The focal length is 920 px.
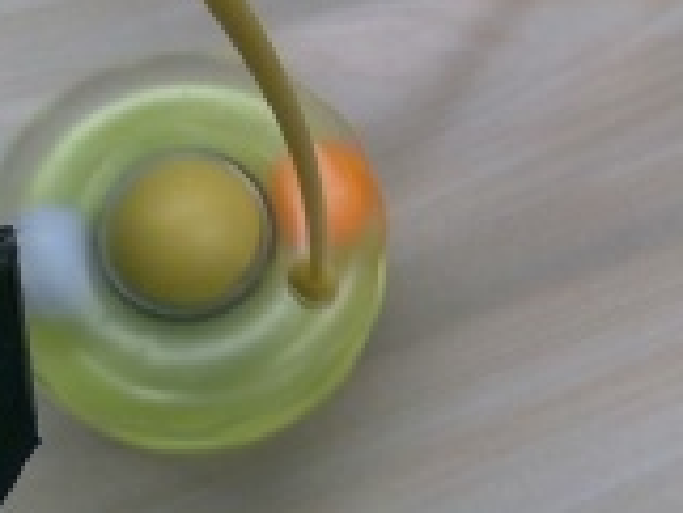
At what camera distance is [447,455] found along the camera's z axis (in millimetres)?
246

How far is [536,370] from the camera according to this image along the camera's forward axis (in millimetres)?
255

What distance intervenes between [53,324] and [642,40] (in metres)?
0.200

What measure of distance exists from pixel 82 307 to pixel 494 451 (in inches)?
4.55

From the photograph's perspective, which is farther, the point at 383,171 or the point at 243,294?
the point at 383,171

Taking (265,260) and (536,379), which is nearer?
(265,260)

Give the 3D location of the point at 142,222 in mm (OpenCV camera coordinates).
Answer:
(-42, -7, 197)

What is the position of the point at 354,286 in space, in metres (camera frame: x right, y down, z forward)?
(0.003, 0.006, 0.205)

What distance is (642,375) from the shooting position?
0.258 m

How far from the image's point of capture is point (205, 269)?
19.7cm

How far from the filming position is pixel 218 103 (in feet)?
0.688

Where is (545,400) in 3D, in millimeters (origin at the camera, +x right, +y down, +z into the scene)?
(56, 40, 253)

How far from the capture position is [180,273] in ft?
0.643

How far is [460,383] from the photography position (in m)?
0.252

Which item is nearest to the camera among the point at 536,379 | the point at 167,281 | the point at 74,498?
the point at 167,281

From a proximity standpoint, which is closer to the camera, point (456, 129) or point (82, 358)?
point (82, 358)

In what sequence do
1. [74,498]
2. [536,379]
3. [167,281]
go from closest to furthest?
[167,281] → [74,498] → [536,379]

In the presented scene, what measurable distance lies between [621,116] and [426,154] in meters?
0.064

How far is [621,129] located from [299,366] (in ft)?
0.451

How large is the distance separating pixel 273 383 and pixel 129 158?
0.058m

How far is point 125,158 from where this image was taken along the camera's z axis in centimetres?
20.3

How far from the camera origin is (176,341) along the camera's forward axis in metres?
0.199
